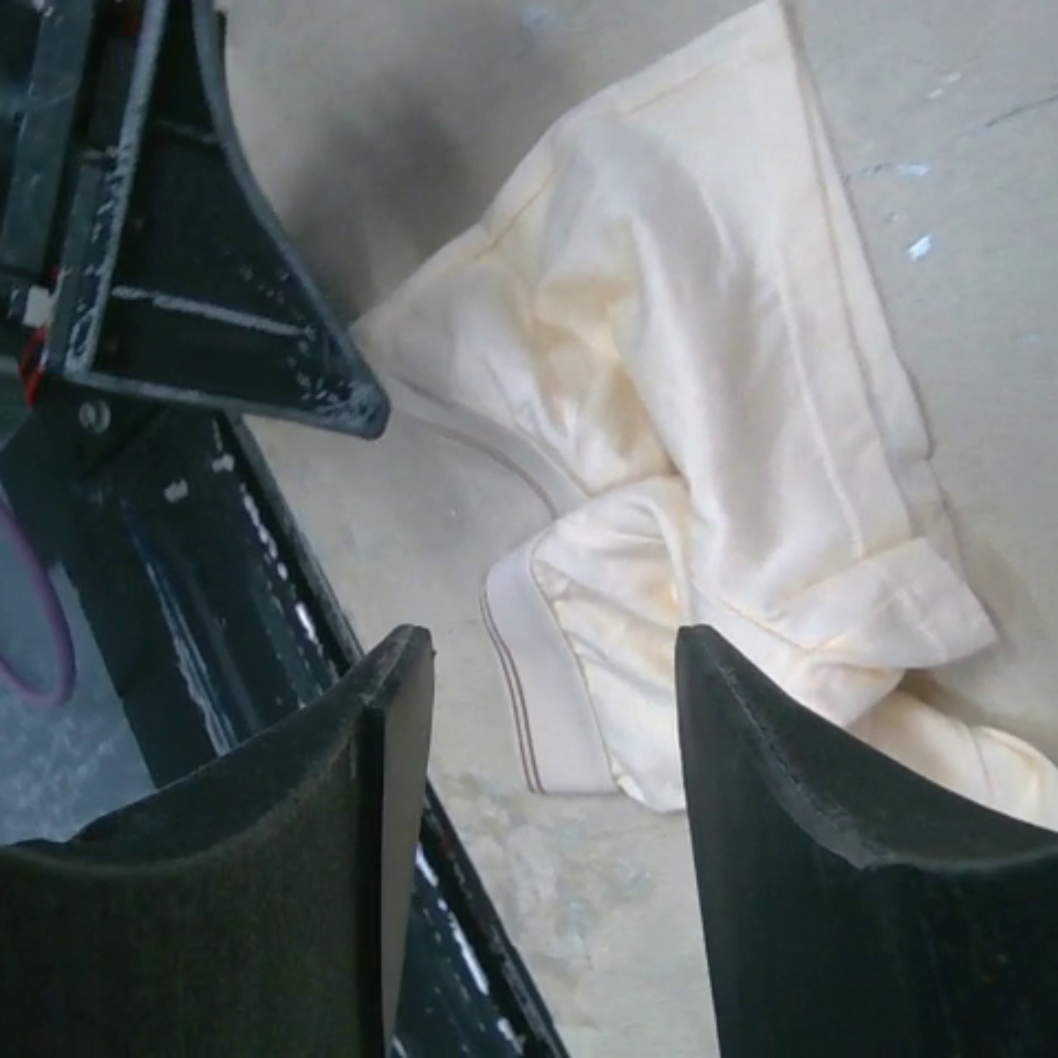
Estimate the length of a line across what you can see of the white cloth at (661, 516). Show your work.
Actual size ≈ 14.0 cm
Edges: (488, 583), (920, 418)
Apparent size = √((920 - 488)² + (583 - 418)²) = 462 px
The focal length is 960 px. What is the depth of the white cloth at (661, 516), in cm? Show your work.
Depth = focal length · actual size / apparent size = 960 · 14.0 / 462 = 29.1 cm
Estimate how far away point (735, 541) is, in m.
0.24
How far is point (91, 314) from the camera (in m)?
0.22
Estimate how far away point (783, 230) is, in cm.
27.6
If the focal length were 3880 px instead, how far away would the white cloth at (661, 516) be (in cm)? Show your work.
Depth = focal length · actual size / apparent size = 3880 · 14.0 / 462 = 117.6 cm
